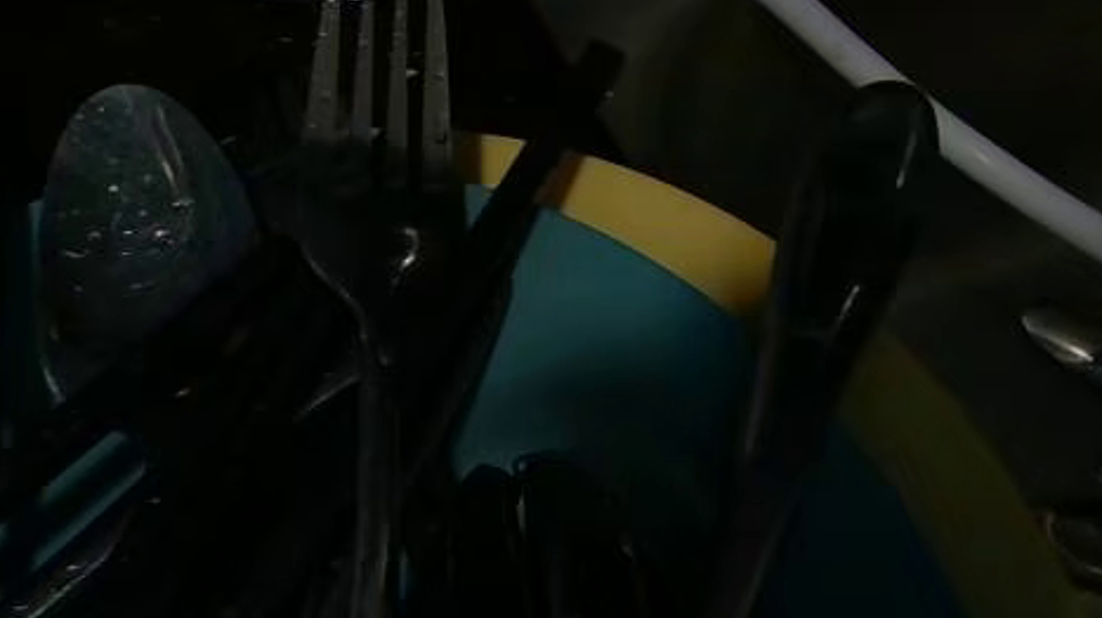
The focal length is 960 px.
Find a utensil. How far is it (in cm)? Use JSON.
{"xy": [850, 225], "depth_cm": 10.4}
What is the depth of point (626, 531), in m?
0.085
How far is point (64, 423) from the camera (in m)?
0.137
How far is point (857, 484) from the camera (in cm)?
12.0
